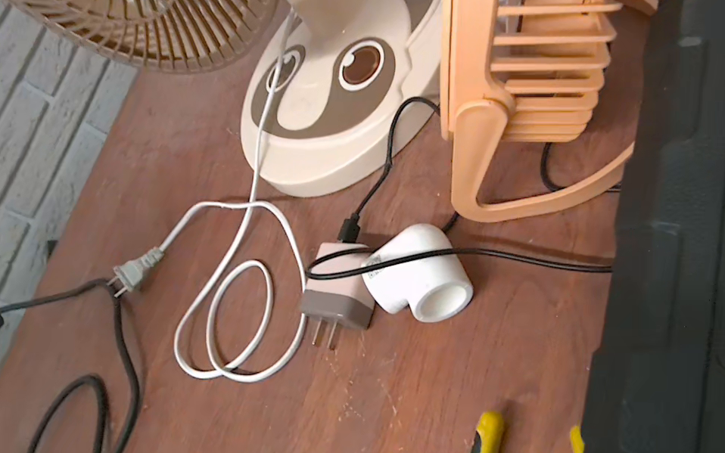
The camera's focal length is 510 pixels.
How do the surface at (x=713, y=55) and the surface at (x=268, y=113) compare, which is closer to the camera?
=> the surface at (x=713, y=55)
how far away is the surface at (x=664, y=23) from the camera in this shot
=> about 0.185 m
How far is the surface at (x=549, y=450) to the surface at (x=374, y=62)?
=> about 0.253 m
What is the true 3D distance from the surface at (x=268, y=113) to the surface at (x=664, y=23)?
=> about 0.298 m
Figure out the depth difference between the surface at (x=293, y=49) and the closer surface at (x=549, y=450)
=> about 0.214 m
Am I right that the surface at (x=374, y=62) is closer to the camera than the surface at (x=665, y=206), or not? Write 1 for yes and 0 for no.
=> 0
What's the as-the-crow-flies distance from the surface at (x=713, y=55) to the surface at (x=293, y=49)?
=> about 0.325 m
